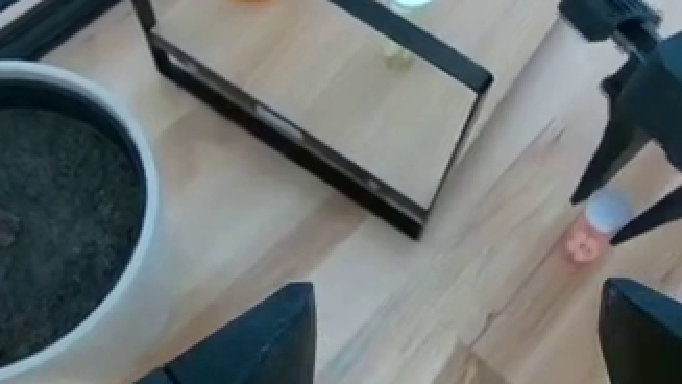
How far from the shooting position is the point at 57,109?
0.305 meters

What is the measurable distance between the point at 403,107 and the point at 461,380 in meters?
0.163

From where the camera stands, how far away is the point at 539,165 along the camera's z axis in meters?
0.439

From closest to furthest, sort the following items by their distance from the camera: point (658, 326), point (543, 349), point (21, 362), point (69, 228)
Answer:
point (658, 326), point (21, 362), point (69, 228), point (543, 349)

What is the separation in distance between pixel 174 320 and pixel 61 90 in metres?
0.152

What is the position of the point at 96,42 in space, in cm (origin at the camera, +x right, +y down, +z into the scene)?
(-15.9, -9.8, 45.8)

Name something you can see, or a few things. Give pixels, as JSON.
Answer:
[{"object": "bottle", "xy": [589, 238]}]

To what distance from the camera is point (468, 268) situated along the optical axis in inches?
16.14

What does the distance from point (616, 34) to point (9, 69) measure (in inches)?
10.68

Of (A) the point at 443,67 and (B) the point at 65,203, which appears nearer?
(A) the point at 443,67

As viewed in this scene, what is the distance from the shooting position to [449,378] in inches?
15.13

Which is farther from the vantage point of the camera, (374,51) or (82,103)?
(374,51)

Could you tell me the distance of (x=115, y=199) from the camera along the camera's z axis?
29.5 centimetres

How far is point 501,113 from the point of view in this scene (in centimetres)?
45.3

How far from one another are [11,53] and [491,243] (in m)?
0.323

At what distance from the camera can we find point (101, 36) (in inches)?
18.14

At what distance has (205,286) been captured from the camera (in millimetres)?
400

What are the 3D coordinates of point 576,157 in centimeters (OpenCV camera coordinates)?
(15.9, -2.3, 44.3)
